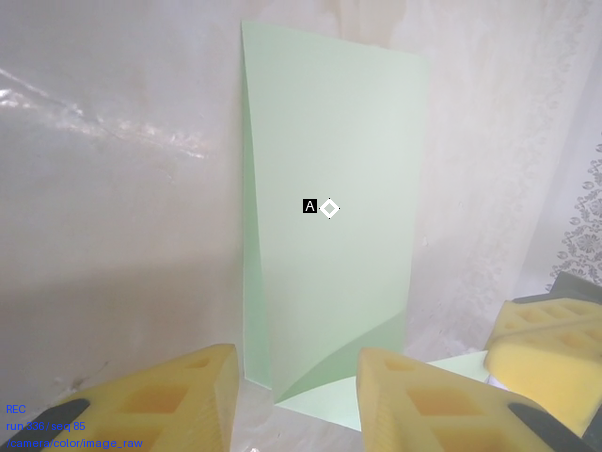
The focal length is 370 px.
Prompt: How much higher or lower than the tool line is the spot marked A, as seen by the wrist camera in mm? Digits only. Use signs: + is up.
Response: 26

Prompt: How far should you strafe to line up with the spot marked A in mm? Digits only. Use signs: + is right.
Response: 10

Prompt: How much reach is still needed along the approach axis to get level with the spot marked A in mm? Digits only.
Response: 41

